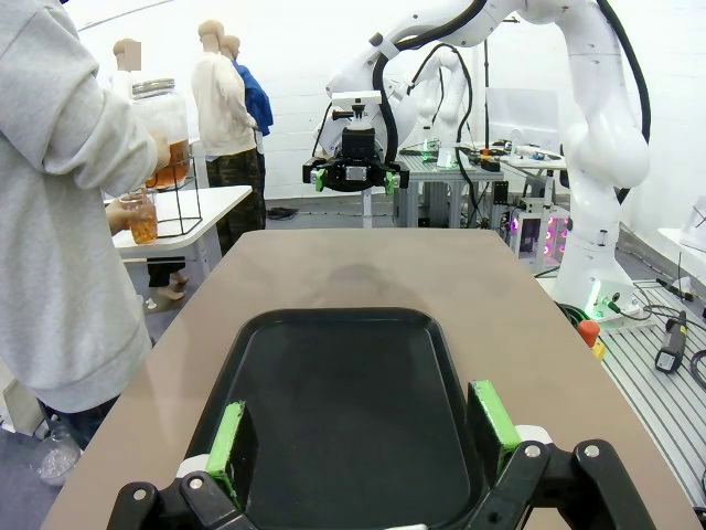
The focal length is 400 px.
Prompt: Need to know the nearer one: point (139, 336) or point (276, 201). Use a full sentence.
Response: In the comparison between point (139, 336) and point (276, 201), the closer to the camera is point (139, 336).

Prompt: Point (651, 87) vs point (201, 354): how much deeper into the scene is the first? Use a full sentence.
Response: The difference in camera distance, point (651, 87) minus point (201, 354), is 5.2 ft.

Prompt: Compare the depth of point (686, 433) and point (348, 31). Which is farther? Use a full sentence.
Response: Between point (686, 433) and point (348, 31), the object deeper in the scene is point (348, 31).

